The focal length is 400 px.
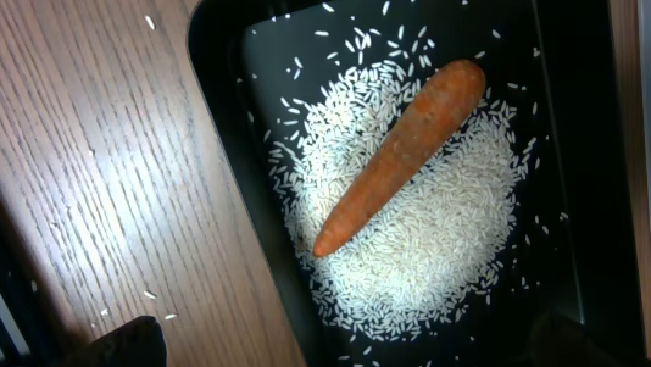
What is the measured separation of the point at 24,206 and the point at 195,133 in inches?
3.97

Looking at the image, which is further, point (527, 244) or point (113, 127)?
point (527, 244)

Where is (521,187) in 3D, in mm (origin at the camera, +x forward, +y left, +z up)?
(231, -118, -2)

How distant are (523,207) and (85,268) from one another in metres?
0.26

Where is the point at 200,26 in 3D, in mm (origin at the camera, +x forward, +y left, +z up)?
(171, 52, 66)

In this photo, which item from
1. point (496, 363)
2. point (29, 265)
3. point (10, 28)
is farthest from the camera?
point (496, 363)

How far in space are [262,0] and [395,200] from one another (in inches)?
4.91

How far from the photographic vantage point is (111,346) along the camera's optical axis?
7.7 centimetres

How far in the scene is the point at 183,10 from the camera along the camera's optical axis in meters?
0.20

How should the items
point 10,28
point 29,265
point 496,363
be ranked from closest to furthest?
point 10,28
point 29,265
point 496,363

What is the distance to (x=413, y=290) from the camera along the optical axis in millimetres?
241

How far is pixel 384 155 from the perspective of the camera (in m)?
0.20

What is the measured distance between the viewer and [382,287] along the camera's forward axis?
0.785 feet

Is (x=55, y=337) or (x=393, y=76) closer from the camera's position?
(x=393, y=76)

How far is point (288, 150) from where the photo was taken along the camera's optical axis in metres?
0.22

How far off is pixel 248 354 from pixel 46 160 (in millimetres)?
159

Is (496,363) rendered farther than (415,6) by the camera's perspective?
Yes

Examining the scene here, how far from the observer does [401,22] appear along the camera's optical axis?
20.8 cm

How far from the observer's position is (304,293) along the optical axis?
23.6cm

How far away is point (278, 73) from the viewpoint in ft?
0.69

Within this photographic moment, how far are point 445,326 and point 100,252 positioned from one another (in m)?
0.21

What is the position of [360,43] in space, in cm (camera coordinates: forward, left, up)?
(20.9, -1.9, 7.3)

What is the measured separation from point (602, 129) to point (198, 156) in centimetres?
21.6
